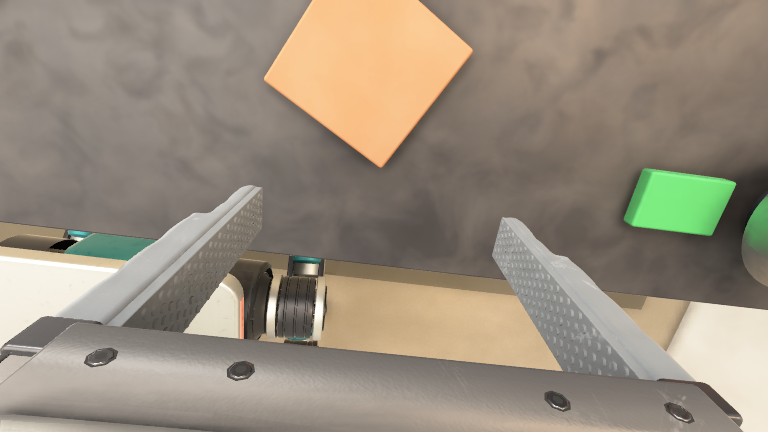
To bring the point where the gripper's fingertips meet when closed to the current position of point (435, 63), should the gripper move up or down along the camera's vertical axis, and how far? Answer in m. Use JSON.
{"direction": "up", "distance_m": 0.096}

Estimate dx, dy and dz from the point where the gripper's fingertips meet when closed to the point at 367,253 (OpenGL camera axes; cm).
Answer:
(-1.1, -2.4, -7.6)

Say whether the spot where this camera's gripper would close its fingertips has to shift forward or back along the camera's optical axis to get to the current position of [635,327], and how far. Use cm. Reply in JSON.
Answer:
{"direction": "back", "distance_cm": 8.9}

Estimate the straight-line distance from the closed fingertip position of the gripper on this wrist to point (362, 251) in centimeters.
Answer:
8.0

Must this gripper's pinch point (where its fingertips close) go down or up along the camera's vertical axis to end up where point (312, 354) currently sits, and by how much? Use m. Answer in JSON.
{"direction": "down", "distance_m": 0.023}

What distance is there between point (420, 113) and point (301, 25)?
0.285ft

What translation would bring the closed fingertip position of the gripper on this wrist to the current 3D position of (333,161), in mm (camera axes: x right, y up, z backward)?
(-33, 41, -51)

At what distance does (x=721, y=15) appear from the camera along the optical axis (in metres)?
0.23

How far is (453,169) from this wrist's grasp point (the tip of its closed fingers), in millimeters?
81

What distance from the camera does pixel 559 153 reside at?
0.849ft

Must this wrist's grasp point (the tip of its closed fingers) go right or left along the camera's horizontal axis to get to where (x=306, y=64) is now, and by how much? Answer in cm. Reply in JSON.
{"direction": "left", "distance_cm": 4.5}

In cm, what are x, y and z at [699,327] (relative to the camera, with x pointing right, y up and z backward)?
(94.1, -33.3, -113.6)

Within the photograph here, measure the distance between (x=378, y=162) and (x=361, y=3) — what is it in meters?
0.09

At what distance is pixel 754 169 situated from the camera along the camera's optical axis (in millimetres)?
264

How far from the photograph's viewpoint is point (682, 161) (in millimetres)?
261

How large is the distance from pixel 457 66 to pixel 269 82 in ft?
0.38

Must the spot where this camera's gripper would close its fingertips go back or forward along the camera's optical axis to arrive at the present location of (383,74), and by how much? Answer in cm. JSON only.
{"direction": "forward", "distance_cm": 2.4}

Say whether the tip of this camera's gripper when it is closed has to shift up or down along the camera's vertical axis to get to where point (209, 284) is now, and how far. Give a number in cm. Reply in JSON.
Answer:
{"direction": "down", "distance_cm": 2.2}

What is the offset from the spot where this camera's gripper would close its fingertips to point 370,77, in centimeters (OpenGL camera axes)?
(-0.7, 8.8, -2.4)

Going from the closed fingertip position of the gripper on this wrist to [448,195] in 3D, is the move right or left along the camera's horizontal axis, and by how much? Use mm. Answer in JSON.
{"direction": "right", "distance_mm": 47}
